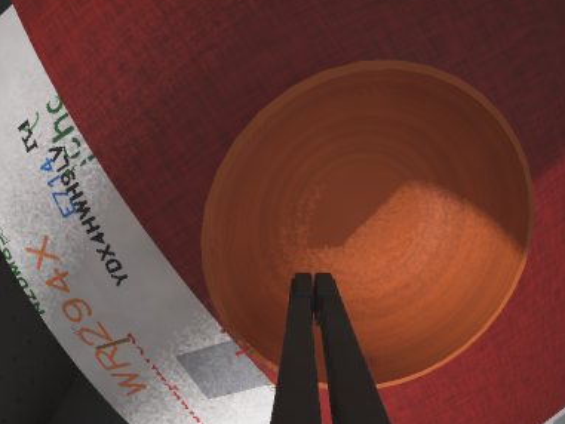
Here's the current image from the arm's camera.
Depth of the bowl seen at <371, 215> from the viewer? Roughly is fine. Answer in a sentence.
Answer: That's 6 inches.
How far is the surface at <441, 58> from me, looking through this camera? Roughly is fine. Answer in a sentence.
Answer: The camera is 5 inches from the surface at <441, 58>.
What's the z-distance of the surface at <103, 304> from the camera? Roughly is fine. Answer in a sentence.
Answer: The depth is 6 inches.
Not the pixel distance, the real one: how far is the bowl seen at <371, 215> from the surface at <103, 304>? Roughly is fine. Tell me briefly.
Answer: Around 6 inches, point to point.
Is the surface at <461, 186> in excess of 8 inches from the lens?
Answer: No.
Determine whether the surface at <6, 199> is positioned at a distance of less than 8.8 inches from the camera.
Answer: Yes.
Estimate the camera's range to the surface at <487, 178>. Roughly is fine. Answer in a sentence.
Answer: I'd estimate 5 inches.
